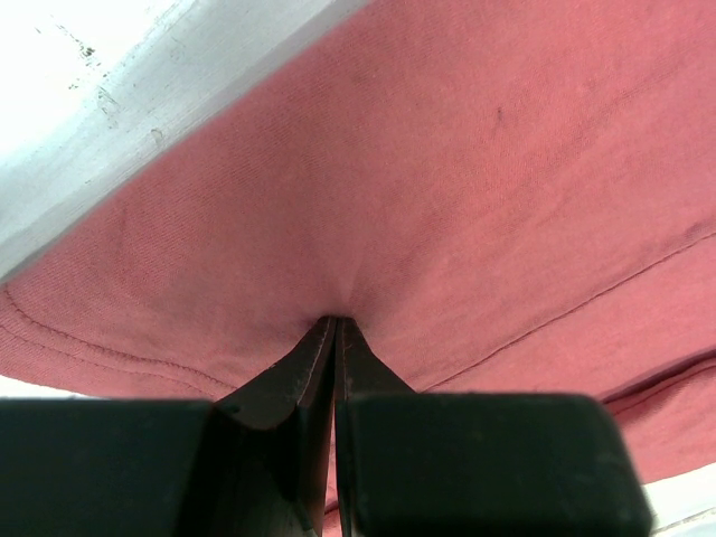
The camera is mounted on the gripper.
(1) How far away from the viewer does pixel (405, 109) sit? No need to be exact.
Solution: 110 mm.
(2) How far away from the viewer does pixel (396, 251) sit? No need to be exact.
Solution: 135 mm.
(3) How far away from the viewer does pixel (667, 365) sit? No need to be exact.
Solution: 196 mm.
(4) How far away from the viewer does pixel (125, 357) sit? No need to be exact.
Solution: 145 mm.
